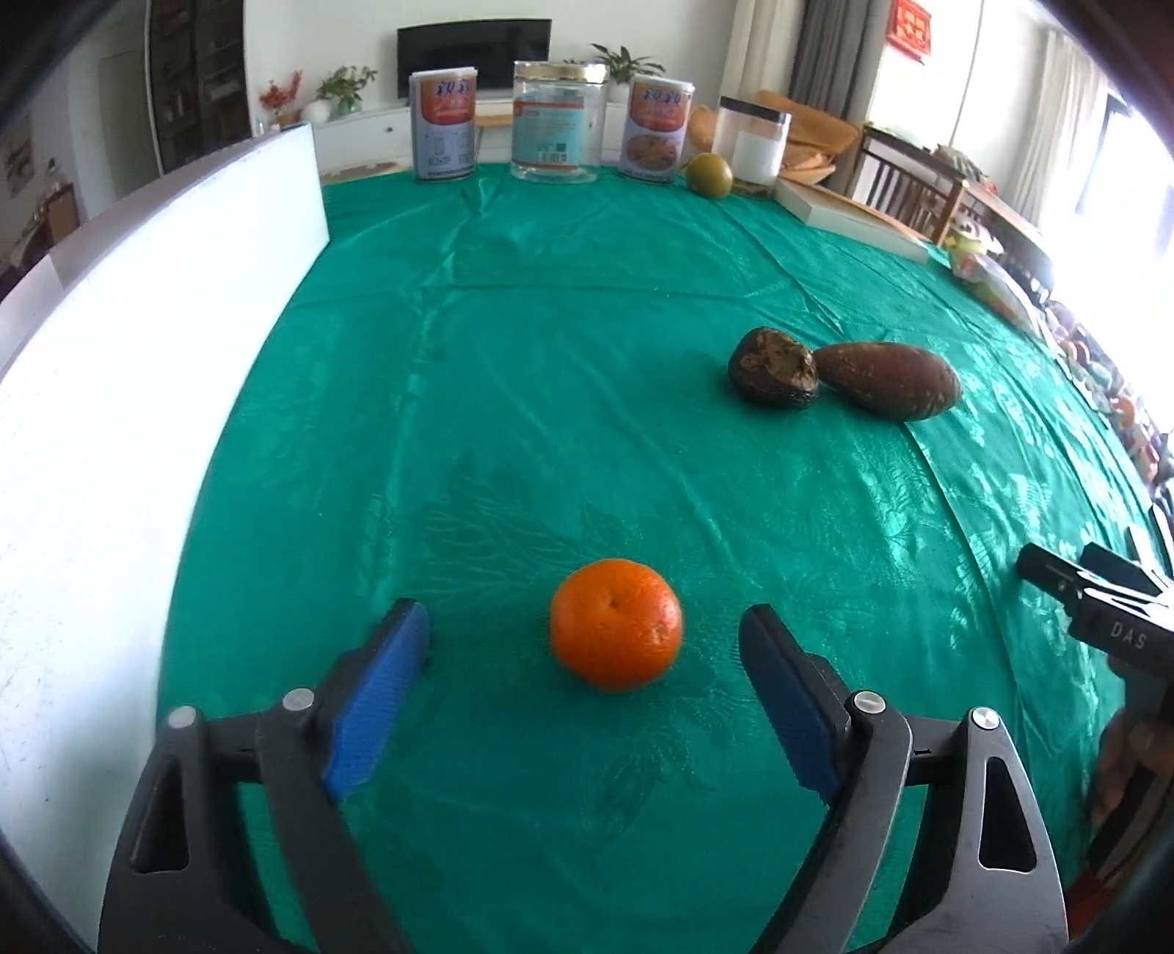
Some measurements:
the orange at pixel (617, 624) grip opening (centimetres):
3.2
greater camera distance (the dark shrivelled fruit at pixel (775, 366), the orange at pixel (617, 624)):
dark shrivelled fruit
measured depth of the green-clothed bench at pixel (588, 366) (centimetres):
18.9
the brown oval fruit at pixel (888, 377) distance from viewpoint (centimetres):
17.4
